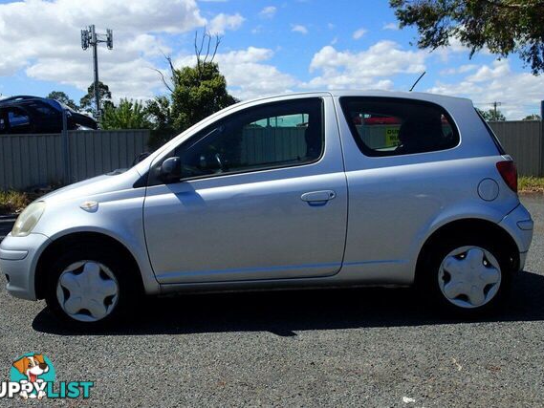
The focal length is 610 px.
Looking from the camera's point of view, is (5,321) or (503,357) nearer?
(503,357)

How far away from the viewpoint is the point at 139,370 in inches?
149

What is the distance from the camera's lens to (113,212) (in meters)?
4.42

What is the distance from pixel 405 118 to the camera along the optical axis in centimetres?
481

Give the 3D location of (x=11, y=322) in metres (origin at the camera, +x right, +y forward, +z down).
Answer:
(-2.05, 4.81, 0.94)

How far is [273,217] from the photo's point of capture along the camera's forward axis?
4441 millimetres

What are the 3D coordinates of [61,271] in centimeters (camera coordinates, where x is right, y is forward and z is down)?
(-153, 442, 49)

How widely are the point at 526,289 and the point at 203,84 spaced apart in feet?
33.8

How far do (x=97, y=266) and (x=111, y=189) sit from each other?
1.87ft

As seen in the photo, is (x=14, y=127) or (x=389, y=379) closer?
(x=389, y=379)

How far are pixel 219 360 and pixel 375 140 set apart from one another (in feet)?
6.78

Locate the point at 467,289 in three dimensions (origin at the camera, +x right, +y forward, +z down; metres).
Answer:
(1.46, 4.56, 0.64)

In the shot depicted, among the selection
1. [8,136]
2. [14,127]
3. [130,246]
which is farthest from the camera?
[14,127]

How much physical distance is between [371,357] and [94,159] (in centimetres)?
1146

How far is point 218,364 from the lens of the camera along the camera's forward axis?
12.7 ft

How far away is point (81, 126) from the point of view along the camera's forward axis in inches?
681

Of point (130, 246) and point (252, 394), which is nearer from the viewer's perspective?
point (252, 394)

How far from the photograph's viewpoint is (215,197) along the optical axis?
4.44m

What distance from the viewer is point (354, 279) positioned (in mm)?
4633

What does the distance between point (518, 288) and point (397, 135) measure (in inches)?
77.8

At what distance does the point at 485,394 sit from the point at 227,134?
254cm

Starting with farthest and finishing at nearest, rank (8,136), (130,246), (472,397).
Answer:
(8,136) > (130,246) > (472,397)

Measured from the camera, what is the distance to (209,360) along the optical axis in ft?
12.9
